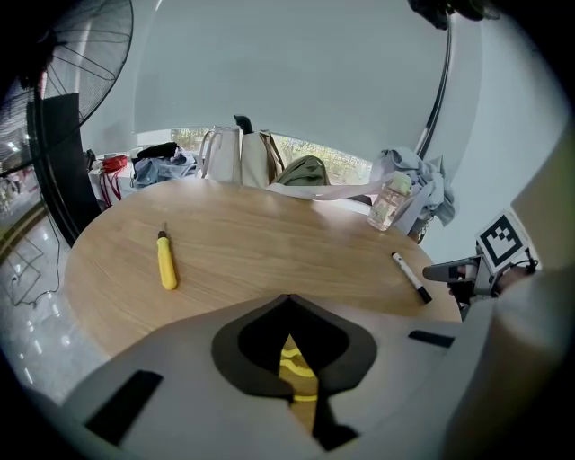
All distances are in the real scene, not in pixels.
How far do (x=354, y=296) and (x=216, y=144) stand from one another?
600 mm

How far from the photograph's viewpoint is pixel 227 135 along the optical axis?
376 mm

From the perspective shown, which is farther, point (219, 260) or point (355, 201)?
point (355, 201)

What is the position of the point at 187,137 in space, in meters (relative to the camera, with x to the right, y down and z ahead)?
(-0.602, -0.563, 0.611)

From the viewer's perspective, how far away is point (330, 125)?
0.522 metres

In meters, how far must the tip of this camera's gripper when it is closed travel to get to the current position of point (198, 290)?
0.134

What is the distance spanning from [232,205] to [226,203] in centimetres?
1.8

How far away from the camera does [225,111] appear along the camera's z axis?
0.486 meters

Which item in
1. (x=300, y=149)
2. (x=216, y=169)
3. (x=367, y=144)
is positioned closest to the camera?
(x=216, y=169)

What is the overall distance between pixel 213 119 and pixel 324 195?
64.9 cm

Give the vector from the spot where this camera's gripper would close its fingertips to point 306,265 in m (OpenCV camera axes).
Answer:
(0.025, 0.007, 0.116)

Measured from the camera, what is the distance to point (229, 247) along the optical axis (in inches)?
8.73

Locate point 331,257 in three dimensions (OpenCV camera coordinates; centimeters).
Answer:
(8.6, 5.3, 25.3)

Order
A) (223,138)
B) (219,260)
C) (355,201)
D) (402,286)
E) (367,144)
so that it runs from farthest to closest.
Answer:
1. (355,201)
2. (367,144)
3. (223,138)
4. (402,286)
5. (219,260)

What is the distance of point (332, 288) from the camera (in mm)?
197

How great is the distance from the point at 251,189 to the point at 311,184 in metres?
0.198

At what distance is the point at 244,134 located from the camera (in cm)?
33.9

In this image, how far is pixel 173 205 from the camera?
27.9 cm

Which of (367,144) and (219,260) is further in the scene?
(367,144)

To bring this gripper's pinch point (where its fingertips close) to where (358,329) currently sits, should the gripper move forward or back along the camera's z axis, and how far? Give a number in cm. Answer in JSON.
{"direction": "back", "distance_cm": 5.3}

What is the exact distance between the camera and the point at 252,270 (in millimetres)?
196

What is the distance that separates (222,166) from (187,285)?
1.395 ft

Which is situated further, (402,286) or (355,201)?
(355,201)

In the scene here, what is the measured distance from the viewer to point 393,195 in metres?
0.324

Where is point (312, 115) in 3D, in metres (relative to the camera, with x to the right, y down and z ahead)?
(0.112, -0.520, 0.501)

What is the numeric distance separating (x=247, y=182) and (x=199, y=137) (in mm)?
547

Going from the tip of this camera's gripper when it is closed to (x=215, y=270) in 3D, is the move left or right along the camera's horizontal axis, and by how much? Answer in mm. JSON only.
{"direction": "left", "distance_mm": 113}
